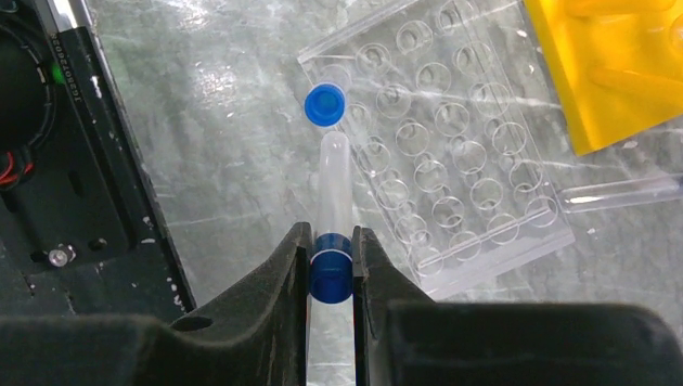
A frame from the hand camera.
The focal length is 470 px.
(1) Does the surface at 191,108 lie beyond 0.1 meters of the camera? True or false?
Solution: True
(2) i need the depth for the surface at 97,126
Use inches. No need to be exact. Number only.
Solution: 10
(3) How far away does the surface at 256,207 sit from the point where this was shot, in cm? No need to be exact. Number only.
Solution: 26
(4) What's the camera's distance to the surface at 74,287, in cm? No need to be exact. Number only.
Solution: 27
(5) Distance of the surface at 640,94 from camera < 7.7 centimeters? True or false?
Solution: False
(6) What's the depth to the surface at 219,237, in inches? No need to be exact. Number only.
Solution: 10
